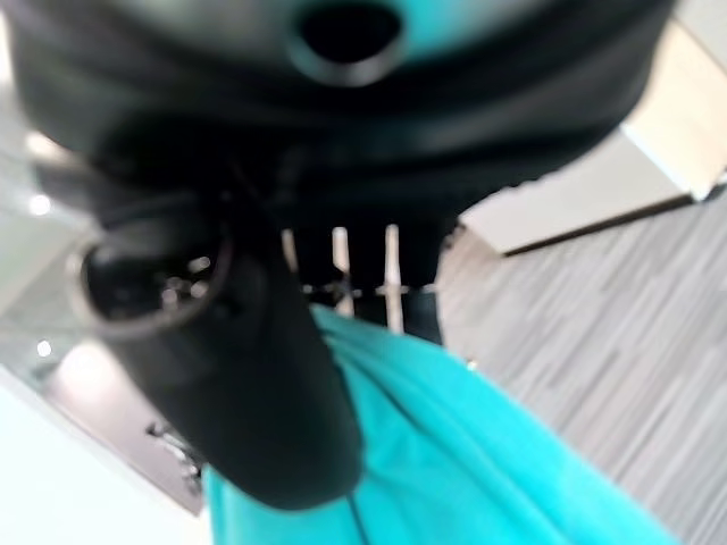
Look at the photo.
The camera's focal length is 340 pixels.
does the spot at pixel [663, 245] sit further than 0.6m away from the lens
Yes.

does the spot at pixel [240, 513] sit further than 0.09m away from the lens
Yes.

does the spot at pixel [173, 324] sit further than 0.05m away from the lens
Yes.

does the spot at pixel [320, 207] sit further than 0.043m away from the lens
Yes.

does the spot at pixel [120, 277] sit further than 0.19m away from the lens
No.

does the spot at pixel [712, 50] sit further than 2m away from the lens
No.

